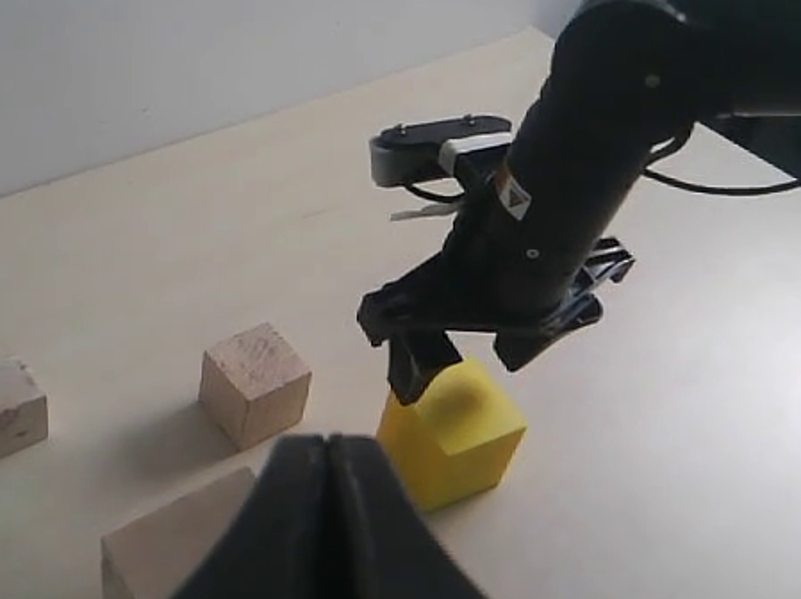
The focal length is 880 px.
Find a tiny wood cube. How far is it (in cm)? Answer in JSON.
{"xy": [254, 378], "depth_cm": 53.3}
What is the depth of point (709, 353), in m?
0.69
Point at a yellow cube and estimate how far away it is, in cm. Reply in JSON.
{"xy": [448, 444], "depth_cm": 50.6}
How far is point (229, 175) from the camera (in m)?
0.77
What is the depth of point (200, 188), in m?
0.75
